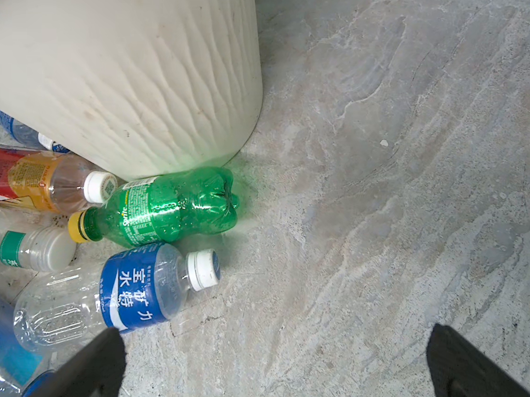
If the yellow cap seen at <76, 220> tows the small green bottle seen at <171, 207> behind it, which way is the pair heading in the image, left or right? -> Left
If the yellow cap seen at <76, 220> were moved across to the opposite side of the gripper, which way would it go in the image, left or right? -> Right
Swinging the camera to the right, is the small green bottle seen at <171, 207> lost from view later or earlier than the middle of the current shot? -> Earlier
